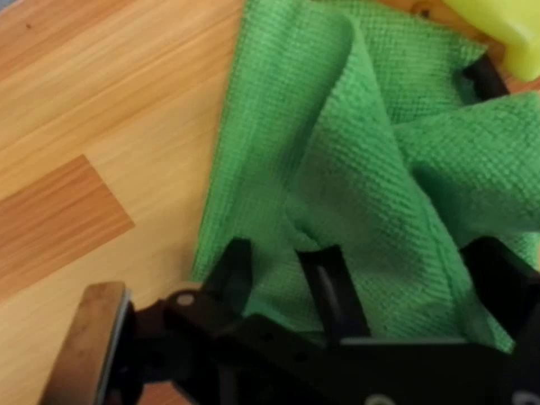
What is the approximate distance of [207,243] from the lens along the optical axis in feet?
0.53

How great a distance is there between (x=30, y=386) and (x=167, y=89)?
0.14 meters

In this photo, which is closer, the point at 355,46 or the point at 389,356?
the point at 389,356

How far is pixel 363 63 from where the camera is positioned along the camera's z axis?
121 mm

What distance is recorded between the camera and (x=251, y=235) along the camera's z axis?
157mm

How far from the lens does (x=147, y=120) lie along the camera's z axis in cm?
15.2

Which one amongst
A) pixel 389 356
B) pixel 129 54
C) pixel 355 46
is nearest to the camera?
pixel 389 356

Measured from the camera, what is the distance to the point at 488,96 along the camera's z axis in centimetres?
13.4

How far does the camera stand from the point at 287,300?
15.6 centimetres

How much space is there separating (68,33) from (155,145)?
4.5cm

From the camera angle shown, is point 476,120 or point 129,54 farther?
point 129,54

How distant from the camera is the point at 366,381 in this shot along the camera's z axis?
72mm

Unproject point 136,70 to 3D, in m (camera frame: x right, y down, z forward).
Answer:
(-0.046, -0.046, 0.146)

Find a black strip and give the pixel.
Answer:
[332, 289]

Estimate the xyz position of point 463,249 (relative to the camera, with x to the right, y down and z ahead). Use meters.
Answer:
(0.075, 0.018, 0.156)

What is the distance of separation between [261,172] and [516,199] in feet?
0.27

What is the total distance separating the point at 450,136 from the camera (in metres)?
0.12
